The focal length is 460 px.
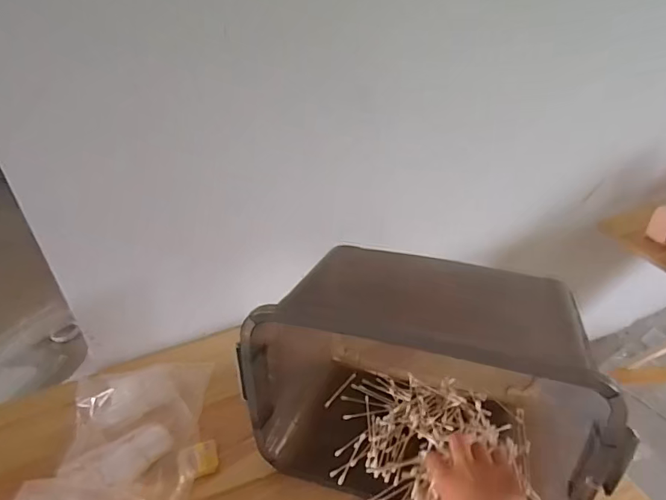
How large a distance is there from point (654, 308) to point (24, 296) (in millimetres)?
2165

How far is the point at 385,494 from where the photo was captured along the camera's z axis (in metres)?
0.524

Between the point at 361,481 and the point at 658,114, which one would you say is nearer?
the point at 361,481

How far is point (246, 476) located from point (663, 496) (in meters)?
1.211

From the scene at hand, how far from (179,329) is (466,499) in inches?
19.97

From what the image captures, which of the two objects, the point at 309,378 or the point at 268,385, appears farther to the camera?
the point at 309,378

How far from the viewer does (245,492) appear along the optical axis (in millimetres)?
548

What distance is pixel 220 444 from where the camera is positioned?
1.977ft

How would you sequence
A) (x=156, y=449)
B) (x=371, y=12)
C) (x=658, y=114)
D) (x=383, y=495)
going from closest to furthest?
(x=383, y=495)
(x=156, y=449)
(x=371, y=12)
(x=658, y=114)

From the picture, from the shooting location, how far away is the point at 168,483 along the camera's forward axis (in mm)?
556

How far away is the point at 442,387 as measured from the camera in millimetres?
628

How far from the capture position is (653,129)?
3.329 ft

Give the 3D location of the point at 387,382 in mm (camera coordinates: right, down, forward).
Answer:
(81, 193, 654)

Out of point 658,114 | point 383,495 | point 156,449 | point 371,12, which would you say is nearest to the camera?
point 383,495

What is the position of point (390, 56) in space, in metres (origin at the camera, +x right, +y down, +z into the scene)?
(0.108, -0.352, 0.844)

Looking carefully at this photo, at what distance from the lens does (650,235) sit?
0.965 m

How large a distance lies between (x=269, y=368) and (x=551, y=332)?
31.1 centimetres

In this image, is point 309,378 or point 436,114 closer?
point 309,378

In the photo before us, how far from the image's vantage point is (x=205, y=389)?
0.665 m

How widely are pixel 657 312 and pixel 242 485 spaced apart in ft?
5.134

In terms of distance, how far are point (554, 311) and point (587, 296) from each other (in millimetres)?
761

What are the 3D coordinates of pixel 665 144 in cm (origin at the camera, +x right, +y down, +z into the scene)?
(79.4, -25.2, 104.0)

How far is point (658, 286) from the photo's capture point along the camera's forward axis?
4.951ft
